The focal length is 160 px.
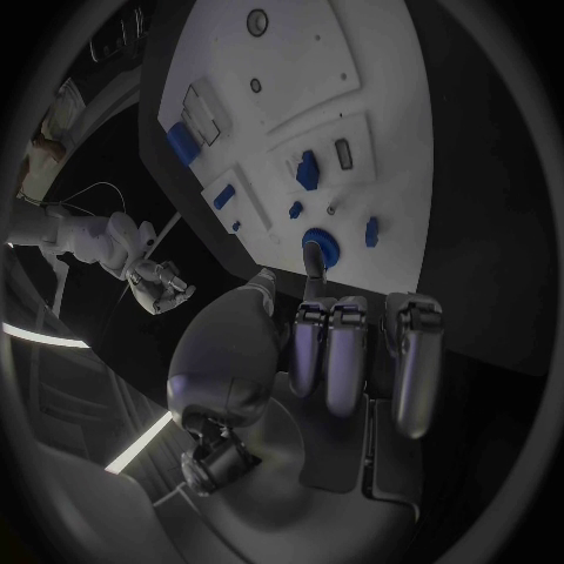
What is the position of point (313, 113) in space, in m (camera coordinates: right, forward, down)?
(0.026, 0.113, -0.123)

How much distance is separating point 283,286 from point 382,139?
1.230 ft

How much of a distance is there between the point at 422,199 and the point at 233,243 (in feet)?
1.475

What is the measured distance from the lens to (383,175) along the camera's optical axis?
118 millimetres

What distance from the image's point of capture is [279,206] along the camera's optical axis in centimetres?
22.9

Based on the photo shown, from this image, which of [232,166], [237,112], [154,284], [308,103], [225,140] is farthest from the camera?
[154,284]

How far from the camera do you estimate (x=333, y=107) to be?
0.101 meters

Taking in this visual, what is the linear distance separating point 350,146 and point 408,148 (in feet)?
0.162

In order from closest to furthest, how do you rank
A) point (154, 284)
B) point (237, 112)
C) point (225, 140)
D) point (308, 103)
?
point (308, 103)
point (237, 112)
point (225, 140)
point (154, 284)

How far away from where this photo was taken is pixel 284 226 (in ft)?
0.836

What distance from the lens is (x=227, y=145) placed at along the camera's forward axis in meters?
0.190

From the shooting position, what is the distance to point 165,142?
0.887ft

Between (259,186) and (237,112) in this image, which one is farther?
(259,186)

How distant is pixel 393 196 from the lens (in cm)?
12.5

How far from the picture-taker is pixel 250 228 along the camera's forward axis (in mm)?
291

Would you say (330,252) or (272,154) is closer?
(272,154)

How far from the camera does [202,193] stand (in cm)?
29.3

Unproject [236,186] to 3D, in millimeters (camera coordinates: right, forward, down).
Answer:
(-75, 226, -120)

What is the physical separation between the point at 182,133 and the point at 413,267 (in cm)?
37.1

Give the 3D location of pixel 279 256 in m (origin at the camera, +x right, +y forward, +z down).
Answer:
(-0.012, 0.335, -0.044)

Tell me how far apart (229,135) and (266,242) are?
180 mm

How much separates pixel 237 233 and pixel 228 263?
0.951 feet

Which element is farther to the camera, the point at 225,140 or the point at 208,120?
the point at 225,140
